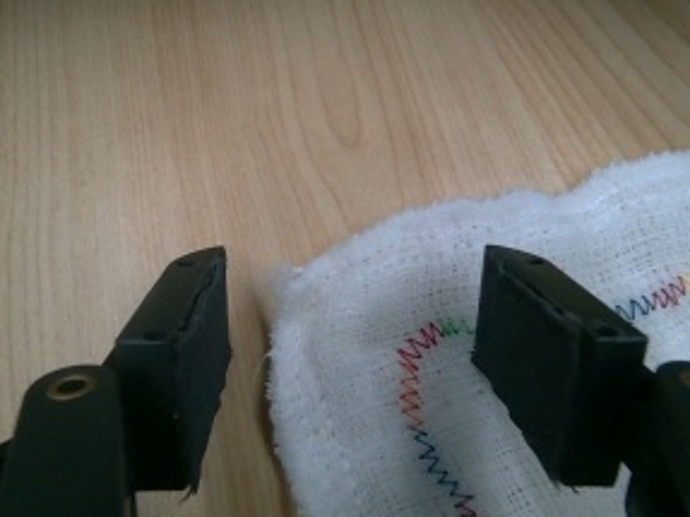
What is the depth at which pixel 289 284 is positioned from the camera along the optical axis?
0.376 feet

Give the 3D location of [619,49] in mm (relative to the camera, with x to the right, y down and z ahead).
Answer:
(77, -59, 151)

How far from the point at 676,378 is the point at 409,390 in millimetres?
52

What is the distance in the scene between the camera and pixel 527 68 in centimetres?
14.5

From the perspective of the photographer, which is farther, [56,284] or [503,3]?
[503,3]

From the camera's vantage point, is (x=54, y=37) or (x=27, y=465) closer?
(x=27, y=465)

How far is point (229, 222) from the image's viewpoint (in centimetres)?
11.9

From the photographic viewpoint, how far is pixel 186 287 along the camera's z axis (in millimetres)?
78

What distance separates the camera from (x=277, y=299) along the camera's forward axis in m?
0.113

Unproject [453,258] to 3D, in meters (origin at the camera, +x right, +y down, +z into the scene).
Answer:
(0.024, 0.000, 0.121)

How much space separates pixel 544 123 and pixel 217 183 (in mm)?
85

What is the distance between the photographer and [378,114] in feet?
0.443

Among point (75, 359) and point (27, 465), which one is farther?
point (75, 359)

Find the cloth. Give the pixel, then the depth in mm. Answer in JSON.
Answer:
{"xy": [342, 321], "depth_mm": 113}

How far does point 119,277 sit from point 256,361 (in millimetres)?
36

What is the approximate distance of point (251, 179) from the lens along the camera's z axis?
0.124m

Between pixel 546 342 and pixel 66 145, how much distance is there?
0.378ft

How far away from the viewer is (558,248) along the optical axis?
124 mm
